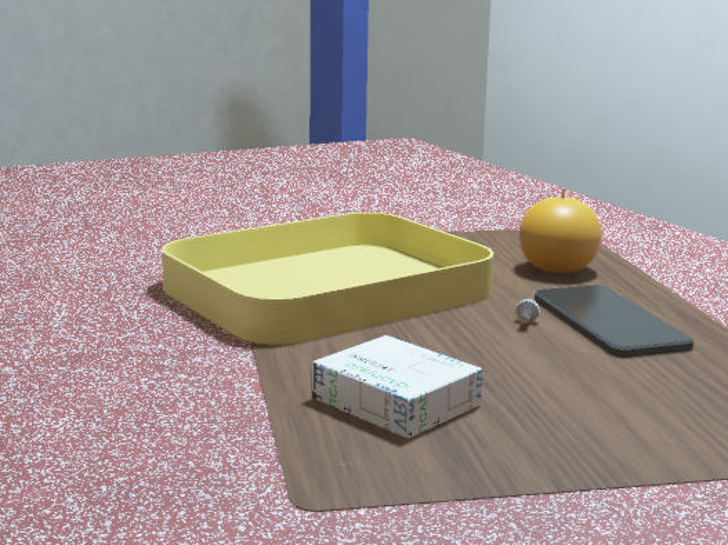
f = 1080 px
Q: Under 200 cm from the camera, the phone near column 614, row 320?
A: yes
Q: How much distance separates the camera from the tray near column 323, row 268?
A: Seen from the camera, the tray near column 323, row 268 lies at a depth of 101.0 cm.
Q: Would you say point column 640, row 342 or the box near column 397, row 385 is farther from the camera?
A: Of the two, point column 640, row 342 and the box near column 397, row 385, the farther is point column 640, row 342.
